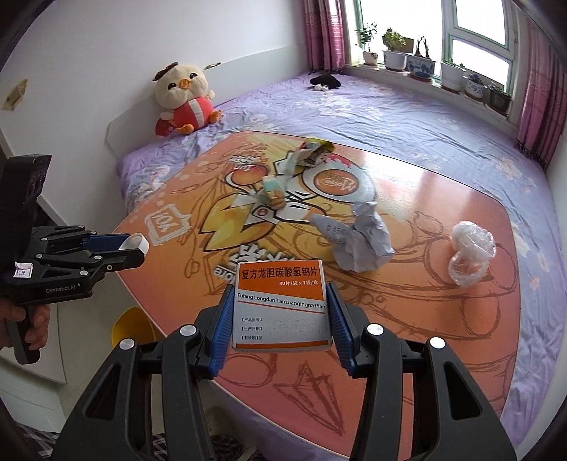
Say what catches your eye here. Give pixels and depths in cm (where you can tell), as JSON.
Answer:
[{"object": "yellow bin", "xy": [132, 331], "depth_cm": 61.6}, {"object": "cup", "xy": [134, 244]}, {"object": "plush chick", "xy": [184, 99], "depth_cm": 92.3}, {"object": "orange-and-white medicine box", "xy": [281, 304], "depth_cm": 10.5}, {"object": "plastic-film ball", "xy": [469, 254]}]

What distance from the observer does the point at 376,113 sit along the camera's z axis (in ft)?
3.259

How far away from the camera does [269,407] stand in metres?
0.128

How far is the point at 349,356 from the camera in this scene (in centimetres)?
6.8

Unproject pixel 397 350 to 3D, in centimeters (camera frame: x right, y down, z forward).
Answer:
(4.1, 4.1, 6.2)

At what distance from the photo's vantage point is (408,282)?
17.8 cm

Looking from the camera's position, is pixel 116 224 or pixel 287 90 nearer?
pixel 116 224

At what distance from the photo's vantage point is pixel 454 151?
2.387 ft

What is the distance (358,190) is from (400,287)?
5.56 inches

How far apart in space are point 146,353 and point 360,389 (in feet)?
0.484

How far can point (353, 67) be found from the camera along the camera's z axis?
138.4 centimetres

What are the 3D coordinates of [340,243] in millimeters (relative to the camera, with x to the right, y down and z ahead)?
(54, 9, 201)

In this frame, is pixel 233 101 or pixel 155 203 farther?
pixel 233 101

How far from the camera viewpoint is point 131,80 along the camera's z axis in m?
0.798

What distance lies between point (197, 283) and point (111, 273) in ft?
4.972

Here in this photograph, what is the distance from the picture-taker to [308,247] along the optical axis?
221 millimetres

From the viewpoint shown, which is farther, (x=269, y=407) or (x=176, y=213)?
(x=176, y=213)

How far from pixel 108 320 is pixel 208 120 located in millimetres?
1365
